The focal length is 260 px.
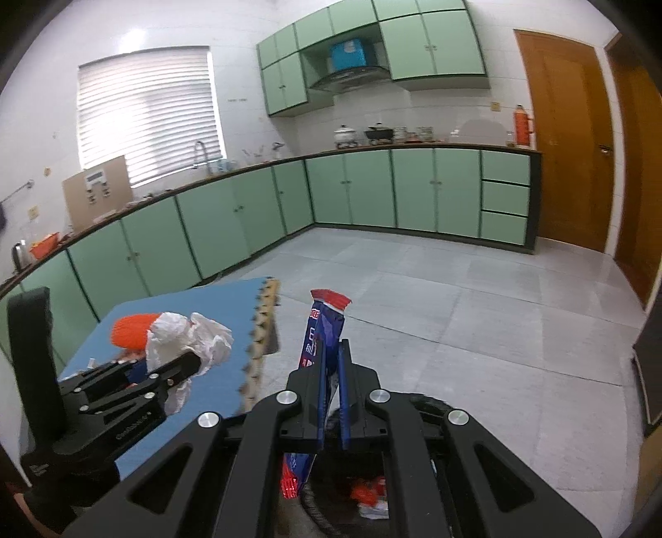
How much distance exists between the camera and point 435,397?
29.89 inches

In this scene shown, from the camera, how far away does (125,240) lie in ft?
4.025

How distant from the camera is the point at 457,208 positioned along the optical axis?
5.630 ft

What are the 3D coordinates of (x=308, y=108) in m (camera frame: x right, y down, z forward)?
(-0.262, -1.970, 2.390)

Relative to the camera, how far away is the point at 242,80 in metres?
2.018

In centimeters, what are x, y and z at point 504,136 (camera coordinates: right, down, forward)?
(151.5, -127.6, 156.8)

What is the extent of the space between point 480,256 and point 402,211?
763mm

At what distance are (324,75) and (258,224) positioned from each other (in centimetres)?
186.9

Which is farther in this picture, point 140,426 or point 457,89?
point 457,89

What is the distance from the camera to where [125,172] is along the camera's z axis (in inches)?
48.79

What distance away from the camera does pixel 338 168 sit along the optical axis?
2179mm

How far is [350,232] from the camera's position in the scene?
236.1cm

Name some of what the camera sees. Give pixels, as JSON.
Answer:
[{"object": "blue biscuit bag", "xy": [325, 327]}]

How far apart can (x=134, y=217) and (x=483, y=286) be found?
2.196m

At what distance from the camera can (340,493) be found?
0.431 metres

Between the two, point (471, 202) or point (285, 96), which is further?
point (285, 96)

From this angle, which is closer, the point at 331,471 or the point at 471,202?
the point at 331,471

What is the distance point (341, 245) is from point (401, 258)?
57.3 cm
